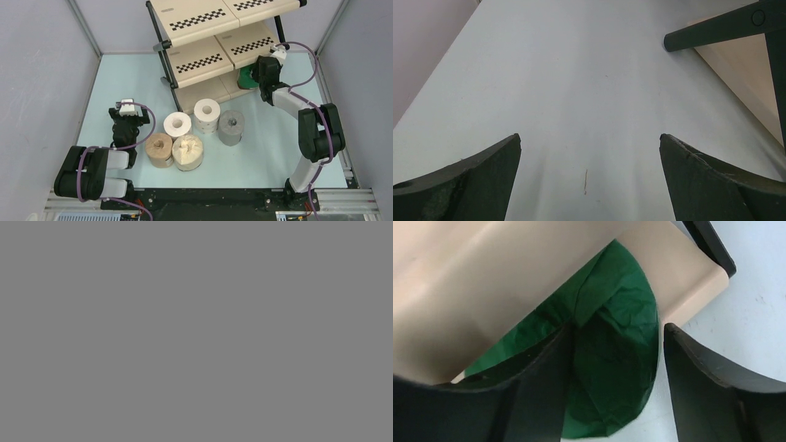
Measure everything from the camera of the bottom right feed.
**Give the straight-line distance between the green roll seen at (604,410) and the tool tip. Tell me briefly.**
Measured from the fingertips, the green roll seen at (604,410) is 4.2cm away.

